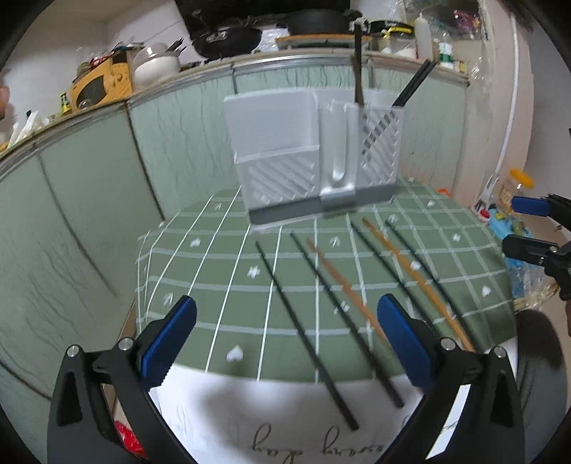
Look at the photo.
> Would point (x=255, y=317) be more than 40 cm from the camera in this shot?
No
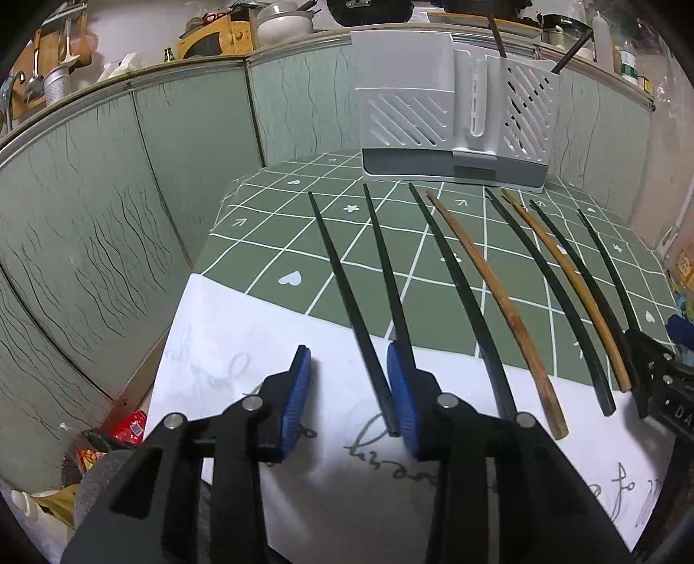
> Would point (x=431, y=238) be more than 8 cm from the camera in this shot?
Yes
